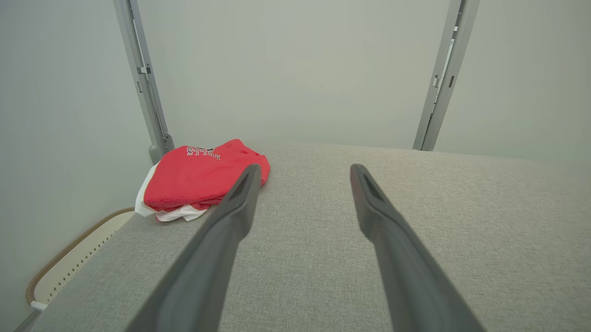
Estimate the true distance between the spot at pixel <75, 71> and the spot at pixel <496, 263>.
867 mm.
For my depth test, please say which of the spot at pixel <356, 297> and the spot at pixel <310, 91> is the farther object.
The spot at pixel <310, 91>.
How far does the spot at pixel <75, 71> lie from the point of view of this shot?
510 mm.
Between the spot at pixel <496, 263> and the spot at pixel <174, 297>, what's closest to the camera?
The spot at pixel <174, 297>.
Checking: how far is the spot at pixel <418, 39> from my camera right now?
659 mm.
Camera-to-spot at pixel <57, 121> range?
482 mm.
